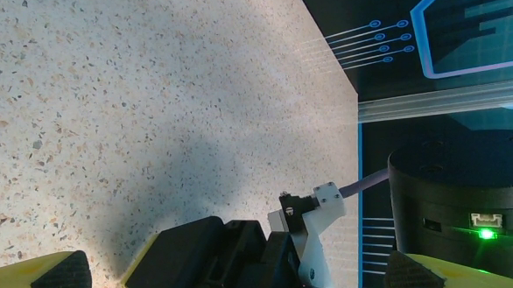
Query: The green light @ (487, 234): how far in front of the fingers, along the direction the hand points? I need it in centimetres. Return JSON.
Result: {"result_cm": 1.4}
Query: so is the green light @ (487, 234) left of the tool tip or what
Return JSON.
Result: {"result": false}
